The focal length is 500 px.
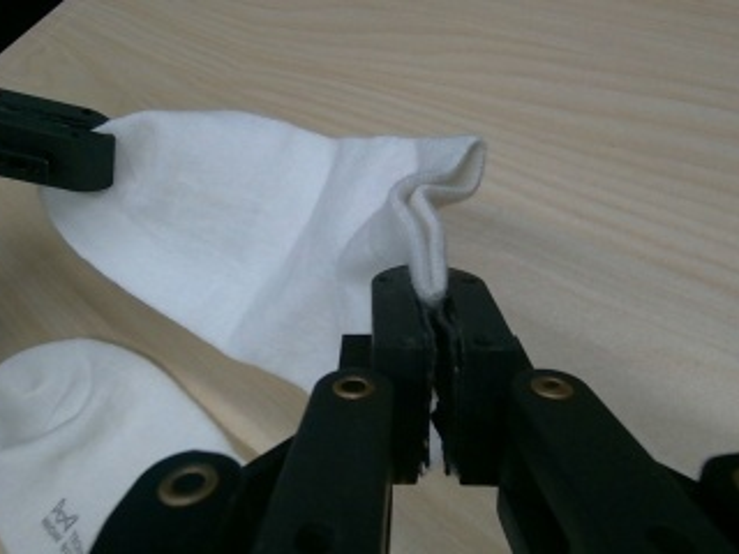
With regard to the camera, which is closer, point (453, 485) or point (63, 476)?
point (453, 485)

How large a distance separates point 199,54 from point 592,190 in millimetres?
247

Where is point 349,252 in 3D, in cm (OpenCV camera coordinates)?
(-0.5, -0.6, 13.2)

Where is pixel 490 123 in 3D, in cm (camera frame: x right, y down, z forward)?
(5.2, -6.6, 21.4)

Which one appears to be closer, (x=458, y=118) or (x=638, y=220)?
(x=638, y=220)

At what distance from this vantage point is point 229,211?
0.18m

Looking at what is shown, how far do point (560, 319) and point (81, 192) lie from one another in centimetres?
17.8

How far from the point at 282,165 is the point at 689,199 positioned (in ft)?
0.47

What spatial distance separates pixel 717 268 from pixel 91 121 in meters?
0.22

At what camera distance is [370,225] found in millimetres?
125

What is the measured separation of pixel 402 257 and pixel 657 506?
0.235 feet

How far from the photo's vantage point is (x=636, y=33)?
0.21m

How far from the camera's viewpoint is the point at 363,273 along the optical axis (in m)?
0.13

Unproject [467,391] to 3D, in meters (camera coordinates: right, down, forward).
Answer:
(0.015, 0.017, 0.076)

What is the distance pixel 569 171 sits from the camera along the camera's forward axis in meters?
0.19

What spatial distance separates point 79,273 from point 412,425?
0.733ft

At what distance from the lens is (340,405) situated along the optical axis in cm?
6.8

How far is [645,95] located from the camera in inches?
7.78

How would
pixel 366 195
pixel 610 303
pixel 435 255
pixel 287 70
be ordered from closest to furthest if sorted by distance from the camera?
pixel 435 255
pixel 366 195
pixel 610 303
pixel 287 70

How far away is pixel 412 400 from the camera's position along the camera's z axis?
77 mm

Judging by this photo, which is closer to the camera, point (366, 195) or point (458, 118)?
point (366, 195)

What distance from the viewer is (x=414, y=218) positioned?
0.352ft

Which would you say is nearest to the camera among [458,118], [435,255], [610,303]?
[435,255]
